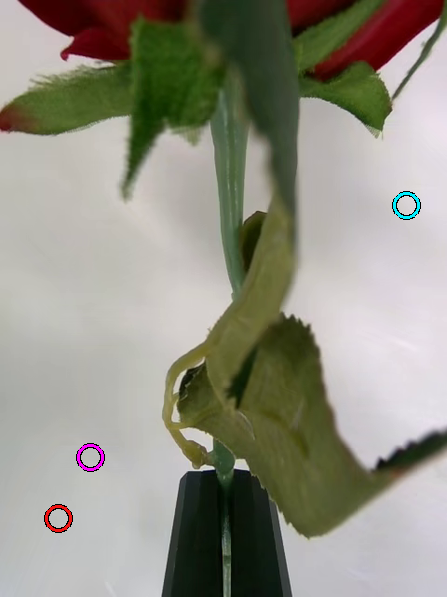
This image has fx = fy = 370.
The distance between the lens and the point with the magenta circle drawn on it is 17.4 centimetres.
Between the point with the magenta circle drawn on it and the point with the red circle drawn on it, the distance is 4.4 centimetres.
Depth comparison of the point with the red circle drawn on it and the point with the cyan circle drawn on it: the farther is the point with the red circle drawn on it.
